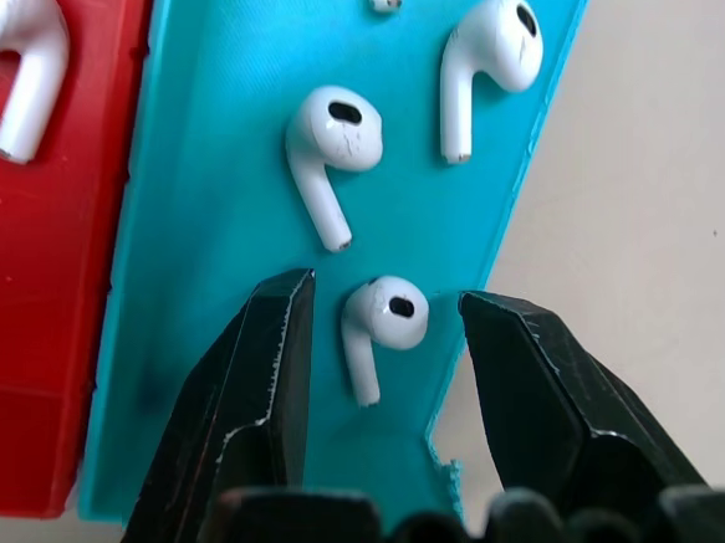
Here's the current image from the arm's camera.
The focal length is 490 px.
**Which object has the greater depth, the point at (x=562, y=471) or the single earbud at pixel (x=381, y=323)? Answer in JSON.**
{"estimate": "single earbud at pixel (x=381, y=323)"}

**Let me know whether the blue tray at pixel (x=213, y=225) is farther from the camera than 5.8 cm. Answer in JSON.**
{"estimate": true}

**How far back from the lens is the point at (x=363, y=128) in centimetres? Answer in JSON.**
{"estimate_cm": 8.6}

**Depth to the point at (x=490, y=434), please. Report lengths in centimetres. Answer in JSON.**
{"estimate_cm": 9.0}

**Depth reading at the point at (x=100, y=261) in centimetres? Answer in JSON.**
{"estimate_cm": 6.9}

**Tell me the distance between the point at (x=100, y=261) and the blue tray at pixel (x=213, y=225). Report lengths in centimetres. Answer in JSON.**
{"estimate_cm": 2.7}

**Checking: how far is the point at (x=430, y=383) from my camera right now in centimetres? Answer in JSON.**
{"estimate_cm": 11.4}

